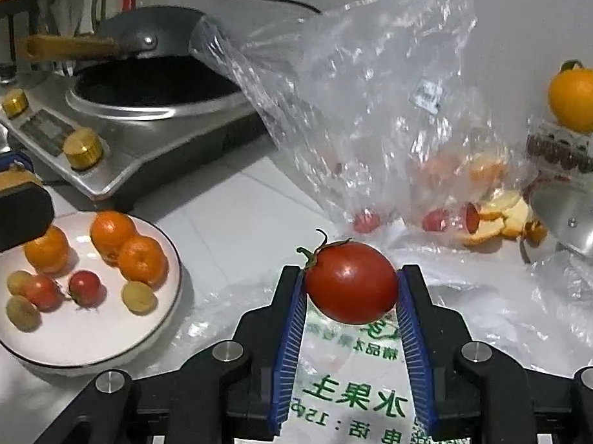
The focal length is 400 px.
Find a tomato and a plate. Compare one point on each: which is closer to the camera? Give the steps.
Tomato: pixel (349, 281), depth ~ 10.9 cm
Plate: pixel (73, 342), depth ~ 22.1 cm
Compare the depths: 10.9 < 22.1
Answer: tomato
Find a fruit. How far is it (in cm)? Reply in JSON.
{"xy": [579, 91], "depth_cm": 45.7}
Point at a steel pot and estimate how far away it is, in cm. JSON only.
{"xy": [586, 222], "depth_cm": 36.3}
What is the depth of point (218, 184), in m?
0.460
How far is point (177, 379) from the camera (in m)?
0.067
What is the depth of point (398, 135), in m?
0.399
